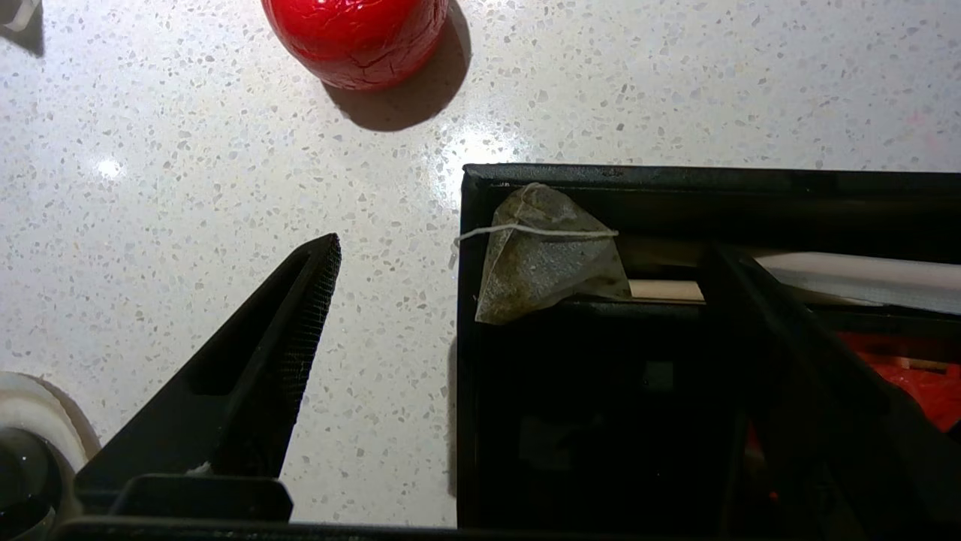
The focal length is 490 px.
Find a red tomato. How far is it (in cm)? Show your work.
Position in the image: (362, 42)
Endpoints: (284, 44), (436, 44)
Span in the image = 436 − 284 = 152 px
Physical span ≈ 6.0 cm
Distance from the camera = focal length × physical span / span in the image = 490 × 6.0 / 152 = 19.3 cm
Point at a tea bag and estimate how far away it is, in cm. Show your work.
Position in the image: (552, 264)
Endpoints: (485, 260), (616, 234)
Span in the image = √((616 − 485)² + (260 − 234)²) = 134 px
Physical span ≈ 3.6 cm
Distance from the camera = focal length × physical span / span in the image = 490 × 3.6 / 134 = 13.2 cm
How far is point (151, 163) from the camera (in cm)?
24.7
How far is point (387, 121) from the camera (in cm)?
23.1
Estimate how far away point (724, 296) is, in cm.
11.0
